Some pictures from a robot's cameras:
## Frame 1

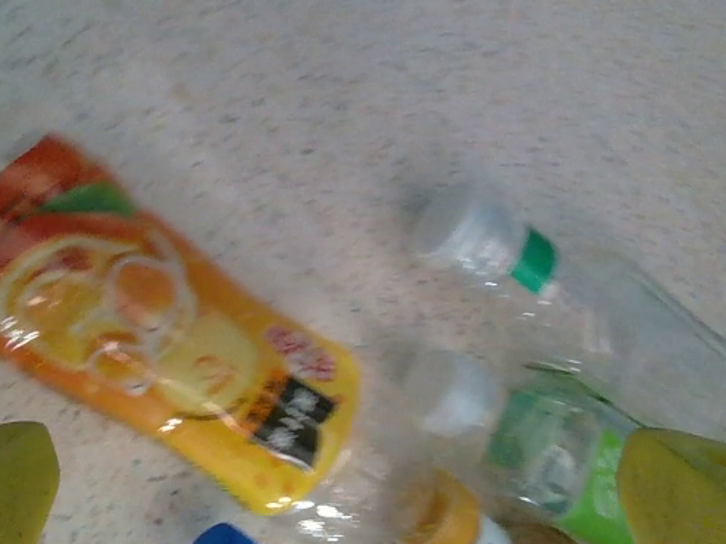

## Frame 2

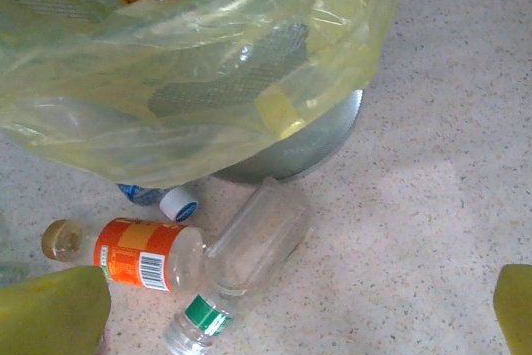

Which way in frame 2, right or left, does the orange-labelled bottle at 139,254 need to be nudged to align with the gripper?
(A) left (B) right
(B) right
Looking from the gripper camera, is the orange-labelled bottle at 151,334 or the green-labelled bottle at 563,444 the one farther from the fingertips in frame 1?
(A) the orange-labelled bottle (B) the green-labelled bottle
(B) the green-labelled bottle
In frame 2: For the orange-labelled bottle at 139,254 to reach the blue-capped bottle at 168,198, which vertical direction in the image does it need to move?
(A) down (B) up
(B) up
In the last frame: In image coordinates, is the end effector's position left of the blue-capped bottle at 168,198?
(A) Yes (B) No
(B) No
